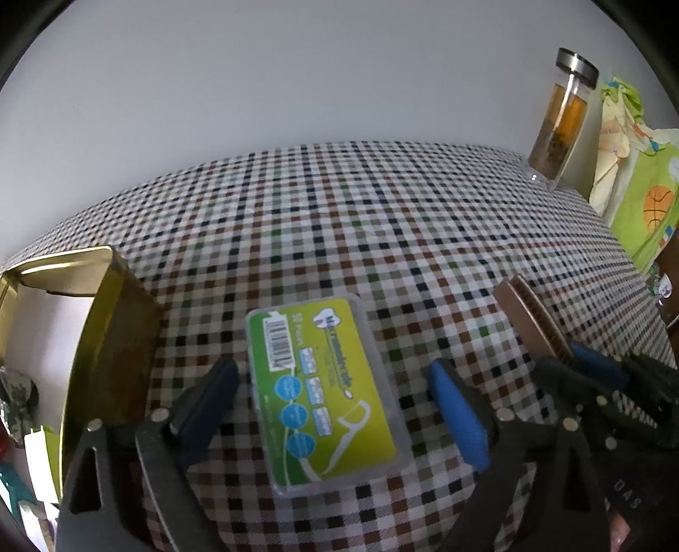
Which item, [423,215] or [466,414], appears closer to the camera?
[466,414]

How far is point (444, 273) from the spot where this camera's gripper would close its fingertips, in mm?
83

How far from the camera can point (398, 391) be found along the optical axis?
107 millimetres

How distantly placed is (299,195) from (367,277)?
0.089m

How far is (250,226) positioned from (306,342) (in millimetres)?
105

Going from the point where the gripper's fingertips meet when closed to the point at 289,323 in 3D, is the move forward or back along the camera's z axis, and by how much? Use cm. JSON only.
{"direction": "back", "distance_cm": 3.2}

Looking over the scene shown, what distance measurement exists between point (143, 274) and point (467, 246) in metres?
0.224

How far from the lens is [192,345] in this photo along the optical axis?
4.57 inches

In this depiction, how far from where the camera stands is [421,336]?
12.3 cm

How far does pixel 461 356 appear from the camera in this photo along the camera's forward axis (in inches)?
4.58

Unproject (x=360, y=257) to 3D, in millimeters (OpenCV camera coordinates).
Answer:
(17, -19, 152)

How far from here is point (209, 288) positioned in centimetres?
13.6

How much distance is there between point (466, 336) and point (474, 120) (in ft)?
0.976

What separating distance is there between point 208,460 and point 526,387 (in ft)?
0.530

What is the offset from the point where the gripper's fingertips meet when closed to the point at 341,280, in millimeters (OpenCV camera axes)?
(5, -40, 11)

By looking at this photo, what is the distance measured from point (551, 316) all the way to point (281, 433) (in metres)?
0.151

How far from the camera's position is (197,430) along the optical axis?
0.226ft

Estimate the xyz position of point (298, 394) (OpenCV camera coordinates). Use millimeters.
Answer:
(-11, 36, 83)

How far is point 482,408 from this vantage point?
0.071 metres

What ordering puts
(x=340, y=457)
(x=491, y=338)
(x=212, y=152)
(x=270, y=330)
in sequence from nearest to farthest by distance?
(x=340, y=457) < (x=270, y=330) < (x=491, y=338) < (x=212, y=152)

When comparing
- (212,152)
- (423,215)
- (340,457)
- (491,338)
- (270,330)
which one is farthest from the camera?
(212,152)

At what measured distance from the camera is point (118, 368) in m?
0.080

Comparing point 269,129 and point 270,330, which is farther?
point 269,129

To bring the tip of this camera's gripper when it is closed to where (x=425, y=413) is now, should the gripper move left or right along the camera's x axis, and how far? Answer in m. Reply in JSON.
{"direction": "right", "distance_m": 0.042}

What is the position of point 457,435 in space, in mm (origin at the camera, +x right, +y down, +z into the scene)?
(46, 54, 77)

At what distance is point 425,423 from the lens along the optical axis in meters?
0.098
